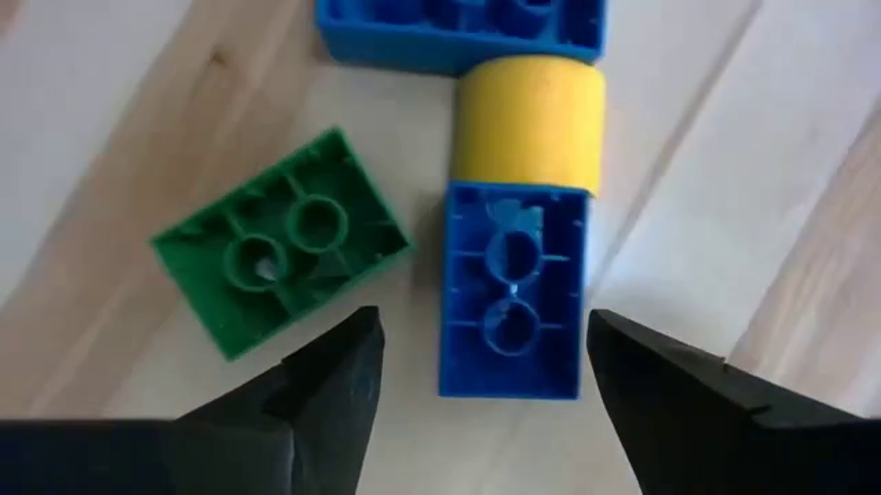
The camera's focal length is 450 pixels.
Relative to the camera, the green brick at (x=282, y=239) sits at a depth of 4.1 inches.
The physical width of the yellow block comes out to 1.5 inches.
The estimate for the length of the green brick at (x=282, y=239) is 1.8 inches.
The real-world width of the green brick at (x=282, y=239) is close to 1.2 inches.
Straight-line distance, the green brick at (x=282, y=239) to the small blue brick at (x=512, y=310): 2.2 inches.
